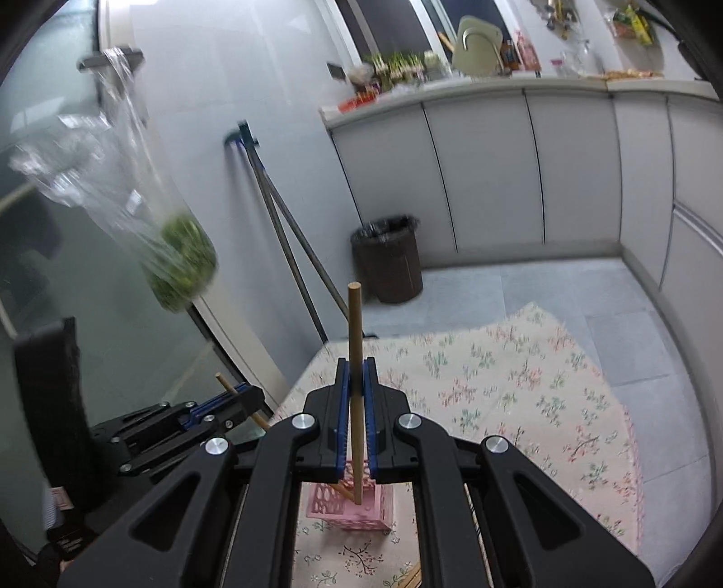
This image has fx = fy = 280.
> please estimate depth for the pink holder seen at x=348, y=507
29.6 centimeters
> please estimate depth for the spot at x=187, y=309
39.3 centimeters
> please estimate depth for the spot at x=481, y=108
76.5 centimeters
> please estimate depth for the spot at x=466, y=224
107.2 centimeters
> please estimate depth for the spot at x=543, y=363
37.2 centimeters
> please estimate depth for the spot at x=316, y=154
93.4 centimeters
